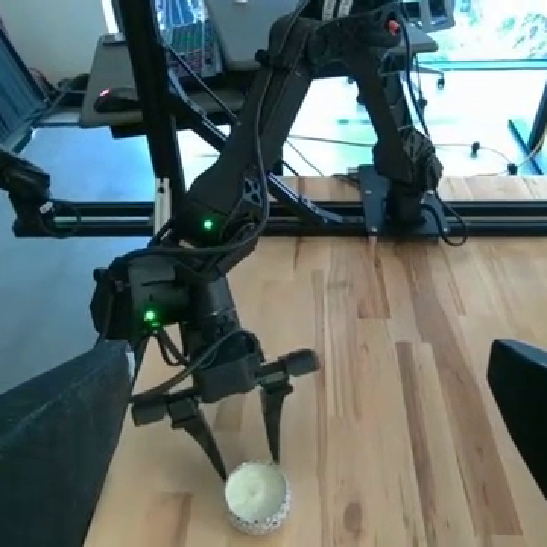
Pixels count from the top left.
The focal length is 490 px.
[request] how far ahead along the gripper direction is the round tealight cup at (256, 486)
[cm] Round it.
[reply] 27 cm
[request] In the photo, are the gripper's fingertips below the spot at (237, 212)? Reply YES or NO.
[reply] YES
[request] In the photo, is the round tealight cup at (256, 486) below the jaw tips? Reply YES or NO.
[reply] YES
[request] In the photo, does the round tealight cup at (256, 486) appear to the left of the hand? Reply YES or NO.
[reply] YES
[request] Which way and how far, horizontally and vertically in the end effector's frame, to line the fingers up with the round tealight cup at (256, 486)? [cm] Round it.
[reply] 3 cm left, 30 cm down
